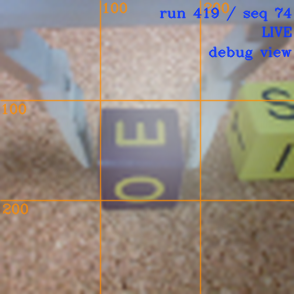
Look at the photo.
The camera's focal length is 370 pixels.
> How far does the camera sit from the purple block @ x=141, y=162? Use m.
0.148 m, roughly.
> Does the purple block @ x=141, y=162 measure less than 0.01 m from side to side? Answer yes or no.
no
